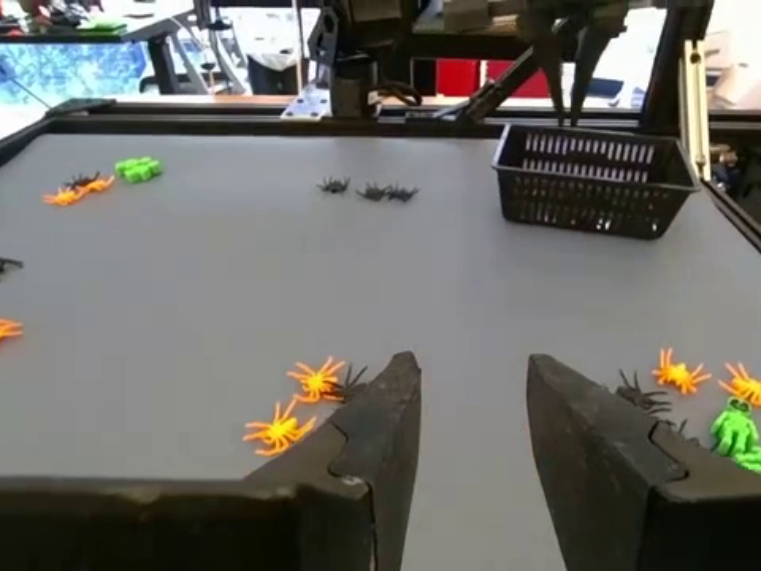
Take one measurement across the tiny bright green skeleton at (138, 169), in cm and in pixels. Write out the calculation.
True size: about 4.3 cm
Edge pixels: (116, 169), (160, 169)
Size in the image = 160 - 116 = 44 px
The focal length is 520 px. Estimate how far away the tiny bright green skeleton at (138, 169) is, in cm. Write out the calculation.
Depth = focal length * true size / size in the image = 520 * 4.3 / 44 = 50.8 cm
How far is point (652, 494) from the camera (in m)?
0.056
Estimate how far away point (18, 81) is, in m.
2.899
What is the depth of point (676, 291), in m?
0.362
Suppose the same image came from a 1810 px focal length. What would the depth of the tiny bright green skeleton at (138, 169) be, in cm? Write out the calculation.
Depth = focal length * true size / size in the image = 1810 * 4.3 / 44 = 176.9 cm
